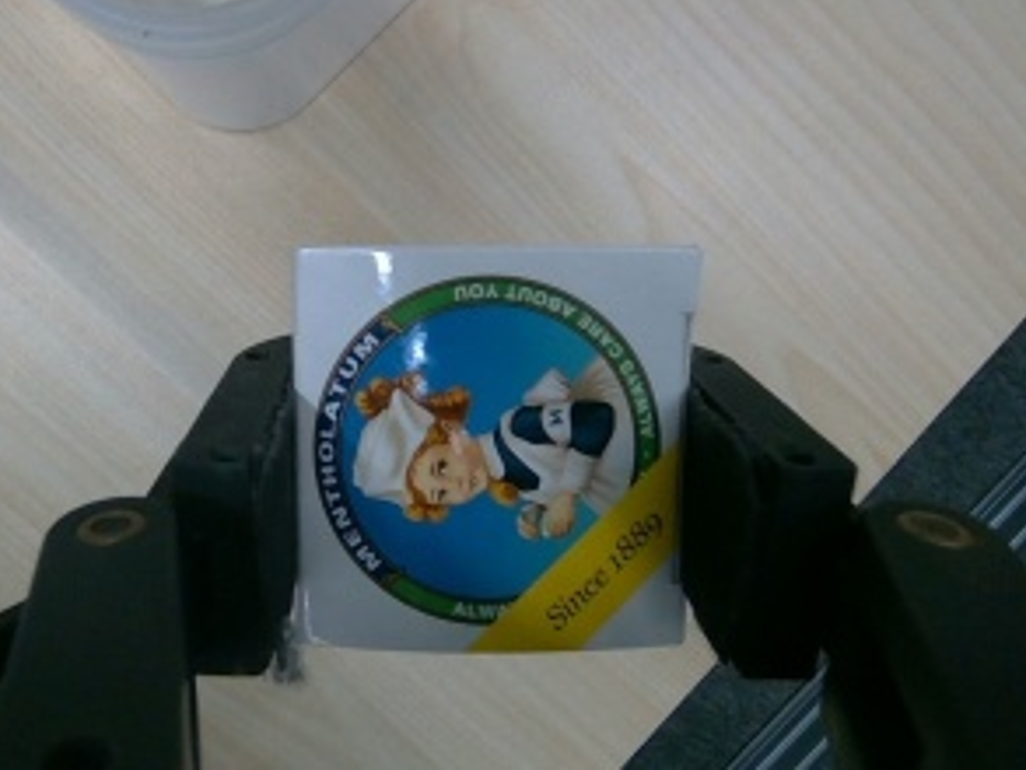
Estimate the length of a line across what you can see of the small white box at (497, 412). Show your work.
Physical span: about 4.6 cm
Opposite edges: (497, 250), (497, 649)
Apparent span = 649 - 250 = 399 px
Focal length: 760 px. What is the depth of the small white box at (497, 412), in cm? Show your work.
Distance from the camera = focal length * physical span / apparent span = 760 * 4.6 / 399 = 8.8 cm
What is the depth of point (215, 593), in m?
0.075
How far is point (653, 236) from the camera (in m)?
0.249
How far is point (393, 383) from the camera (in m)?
0.086
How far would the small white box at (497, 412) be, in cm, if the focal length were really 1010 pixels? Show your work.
Distance from the camera = focal length * physical span / apparent span = 1010 * 4.6 / 399 = 11.6 cm
